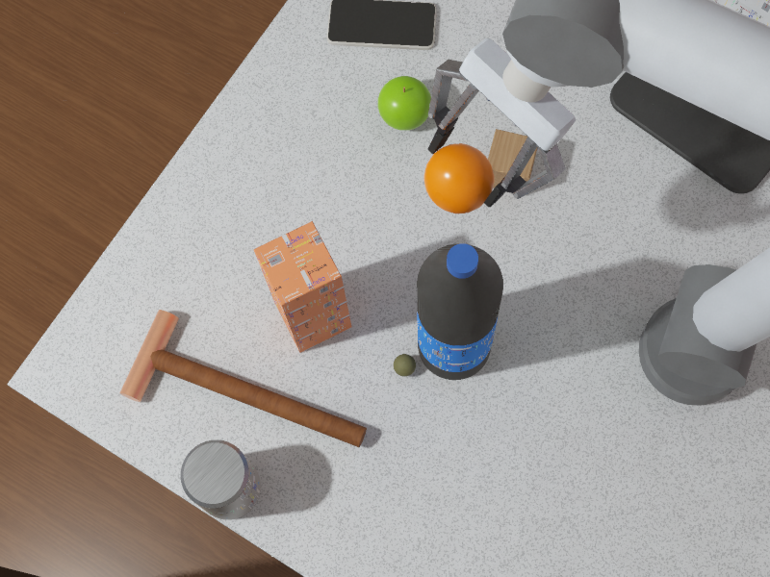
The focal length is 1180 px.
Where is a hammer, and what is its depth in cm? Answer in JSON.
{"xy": [226, 385], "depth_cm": 139.1}
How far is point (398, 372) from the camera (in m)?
1.40
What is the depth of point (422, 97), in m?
1.46
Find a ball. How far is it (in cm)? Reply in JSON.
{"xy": [404, 364], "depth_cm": 139.0}
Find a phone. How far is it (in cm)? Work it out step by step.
Location: (382, 24)
Opposite edges: (328, 21), (435, 26)
Size in pixels = √((435 - 328)² + (26 - 21)²) = 107 px
Real size ≈ 14.0 cm
Distance = focal length × real size / size in pixels = 1180 × 14.0 / 107 = 154.4 cm
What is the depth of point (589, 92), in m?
1.52
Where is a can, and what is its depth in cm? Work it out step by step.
Location: (220, 480)
Opposite edges: (197, 504), (245, 455)
Size in pixels = √((245 - 197)² + (504 - 455)²) = 69 px
Real size ≈ 7.2 cm
Distance = focal length × real size / size in pixels = 1180 × 7.2 / 69 = 123.1 cm
